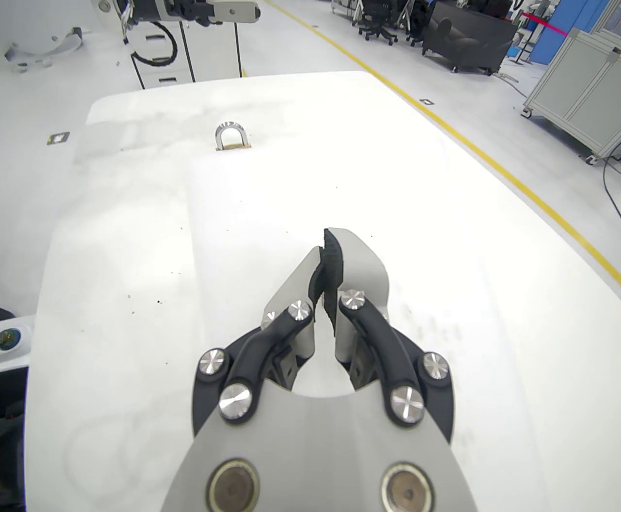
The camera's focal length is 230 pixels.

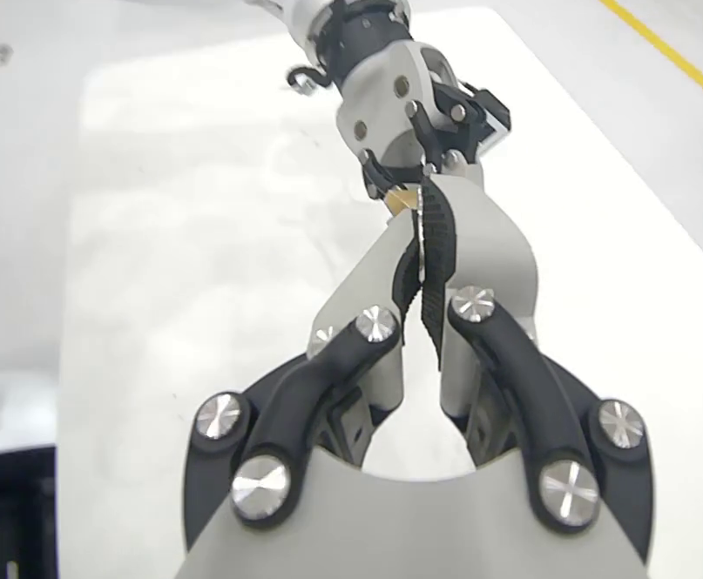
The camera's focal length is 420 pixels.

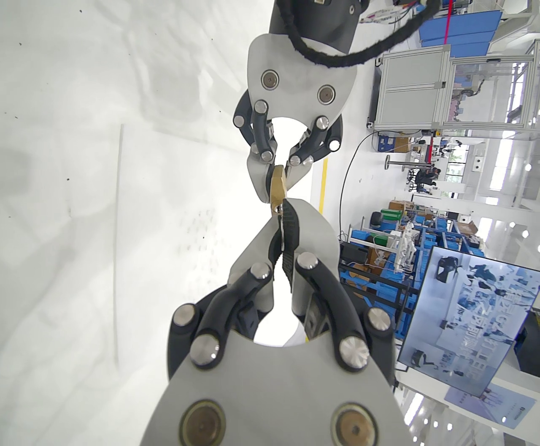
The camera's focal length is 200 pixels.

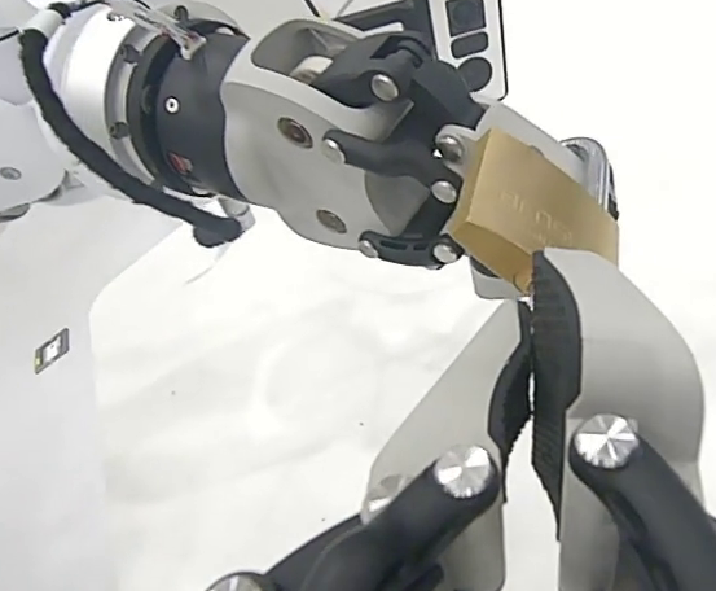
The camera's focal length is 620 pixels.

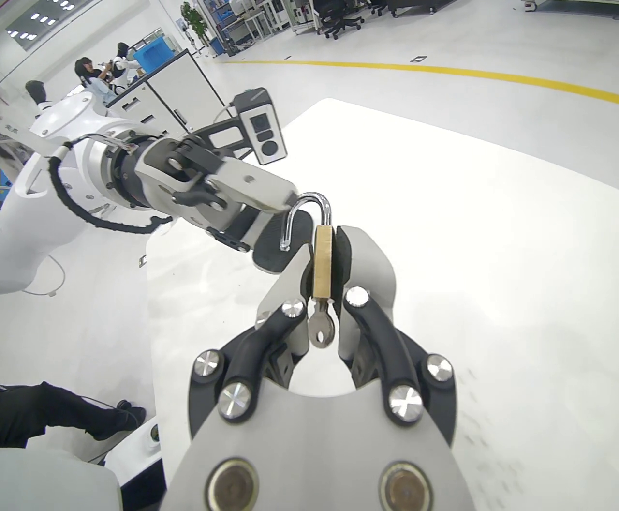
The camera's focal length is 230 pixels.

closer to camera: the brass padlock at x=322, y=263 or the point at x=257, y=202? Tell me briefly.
Looks like the brass padlock at x=322, y=263.

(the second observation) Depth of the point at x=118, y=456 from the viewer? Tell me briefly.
Depth: 0.3 m.

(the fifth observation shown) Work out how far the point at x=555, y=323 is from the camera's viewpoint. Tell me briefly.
Estimated at 0.2 m.

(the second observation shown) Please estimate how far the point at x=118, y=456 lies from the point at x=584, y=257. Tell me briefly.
Approximately 0.4 m.

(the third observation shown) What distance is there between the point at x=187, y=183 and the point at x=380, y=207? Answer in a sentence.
It comes to 4.8 m.

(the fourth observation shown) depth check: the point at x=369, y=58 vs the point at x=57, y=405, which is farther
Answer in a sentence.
That would be the point at x=57, y=405.

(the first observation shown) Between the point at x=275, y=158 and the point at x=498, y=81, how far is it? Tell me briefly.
Estimated: 4.4 m.

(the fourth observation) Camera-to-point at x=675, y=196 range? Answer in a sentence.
It's 0.3 m away.

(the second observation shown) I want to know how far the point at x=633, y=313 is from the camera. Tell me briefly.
0.4 m, roughly.

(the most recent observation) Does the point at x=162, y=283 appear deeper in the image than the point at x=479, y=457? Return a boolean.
True

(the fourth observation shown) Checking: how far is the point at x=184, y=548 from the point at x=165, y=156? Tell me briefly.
roughly 0.3 m

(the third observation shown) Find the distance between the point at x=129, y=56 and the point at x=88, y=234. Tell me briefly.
~0.2 m

